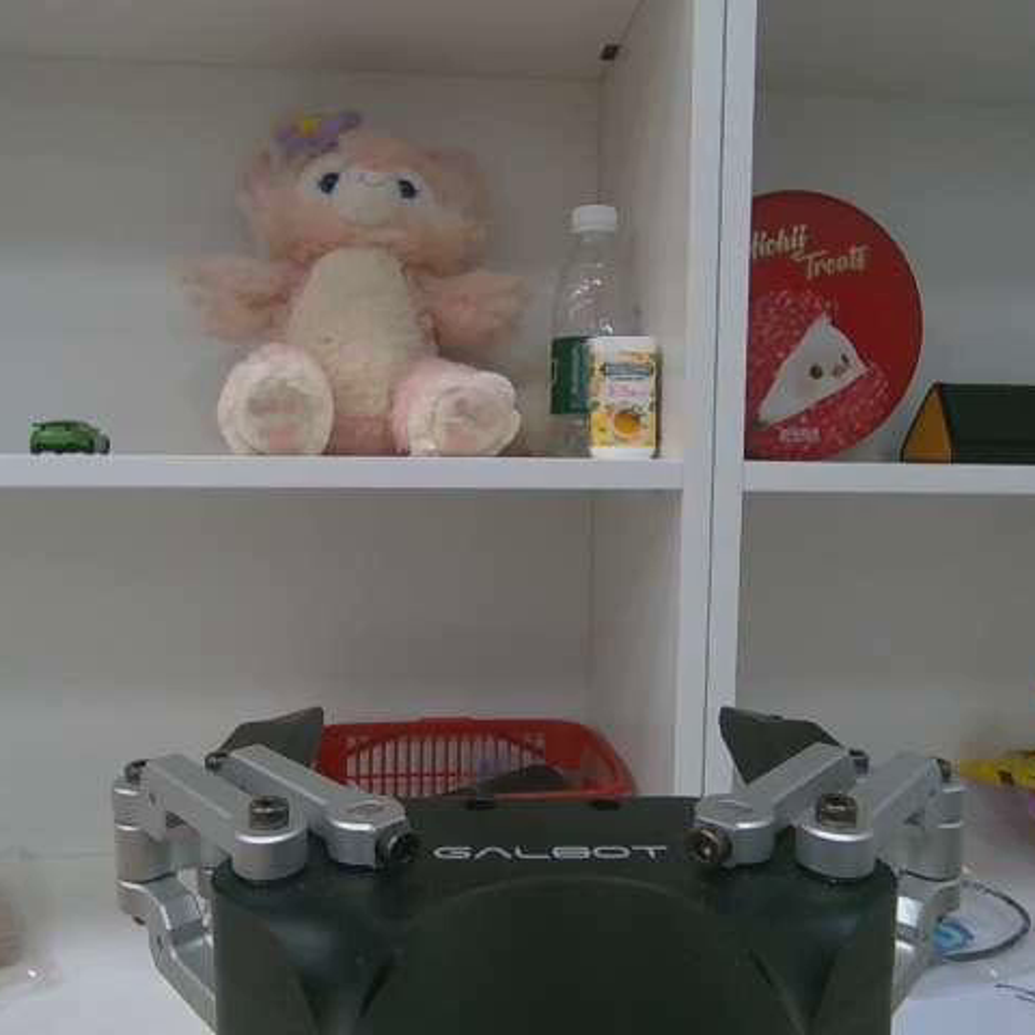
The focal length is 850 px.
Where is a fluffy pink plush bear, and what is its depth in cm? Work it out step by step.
Location: (369, 221)
Edge pixels: (188, 282), (520, 285)
Size in the image = √((520 - 188)² + (285 - 282)²) = 332 px
Actual size ≈ 23.9 cm
Distance from the camera = focal length · actual size / size in the image = 850 · 23.9 / 332 = 61.2 cm
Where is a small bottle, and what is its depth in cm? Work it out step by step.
Location: (622, 361)
Edge pixels: (591, 397), (656, 397)
Size in the image = 656 - 591 = 65 px
Actual size ≈ 4.2 cm
Distance from the camera = focal length · actual size / size in the image = 850 · 4.2 / 65 = 54.9 cm
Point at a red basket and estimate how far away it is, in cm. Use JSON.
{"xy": [430, 755], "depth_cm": 74.5}
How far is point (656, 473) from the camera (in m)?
0.51
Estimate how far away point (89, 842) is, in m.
0.73
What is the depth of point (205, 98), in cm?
69.2
